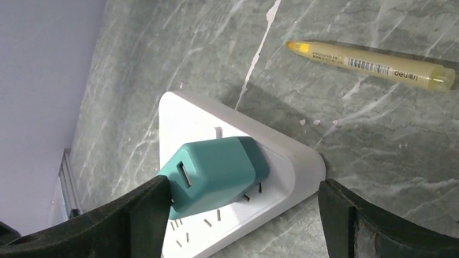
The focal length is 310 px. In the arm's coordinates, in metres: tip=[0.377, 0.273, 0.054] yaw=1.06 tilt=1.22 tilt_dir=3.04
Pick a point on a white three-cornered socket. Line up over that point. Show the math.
White three-cornered socket: pixel (293, 166)
Where the gripper would land: (251, 181)
Gap right in the picture ~ 0.011 m
Gap up in the picture ~ 0.007 m
Picture right, in the arm's axes = (cos(yaw), sin(yaw)) = (cos(1.06), sin(1.06)) = (0.489, 0.872)
Picture up, in the arm's axes = (-sin(yaw), cos(yaw)) = (-0.872, 0.489)
Move = gap right * picture right + gap up * picture up = 0.011 * (0.489, 0.872) + 0.007 * (-0.872, 0.489) = (-0.001, 0.013) m
Goal = tip + move = (0.377, 0.273) + (-0.001, 0.013) = (0.376, 0.286) m
Distance to move = sqrt((-0.001)**2 + 0.013**2) = 0.013 m
Lined up before moving (within 0.02 m)? 0.013 < 0.02, so yes
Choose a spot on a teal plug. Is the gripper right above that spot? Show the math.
Teal plug: pixel (214, 173)
Where the gripper would land: (251, 181)
Gap right in the picture ~ -0.001 m
Gap up in the picture ~ 0.003 m
Picture right, in the arm's axes = (cos(yaw), sin(yaw)) = (cos(1.06), sin(1.06)) = (0.489, 0.872)
Picture up, in the arm's axes = (-sin(yaw), cos(yaw)) = (-0.872, 0.489)
Move = gap right * picture right + gap up * picture up = -0.001 * (0.489, 0.872) + 0.003 * (-0.872, 0.489) = (-0.003, 0.001) m
Goal = tip + move = (0.377, 0.273) + (-0.003, 0.001) = (0.374, 0.274) m
Distance to move = sqrt((-0.003)**2 + 0.001**2) = 0.003 m
Lined up (within 0.02 m)? 0.003 < 0.02, so yes
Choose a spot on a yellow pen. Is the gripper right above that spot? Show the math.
Yellow pen: pixel (371, 64)
Where the gripper would land: (251, 181)
Gap right in the picture ~ 0.043 m
Gap up in the picture ~ 0.058 m
Picture right, in the arm's axes = (cos(yaw), sin(yaw)) = (cos(1.06), sin(1.06)) = (0.489, 0.872)
Picture up, in the arm's axes = (-sin(yaw), cos(yaw)) = (-0.872, 0.489)
Move = gap right * picture right + gap up * picture up = 0.043 * (0.489, 0.872) + 0.058 * (-0.872, 0.489) = (-0.030, 0.066) m
Goal = tip + move = (0.377, 0.273) + (-0.030, 0.066) = (0.347, 0.339) m
Distance to move = sqrt((-0.030)**2 + 0.066**2) = 0.072 m
Lined up (within 0.02 m)? 0.072 >= 0.02, so no
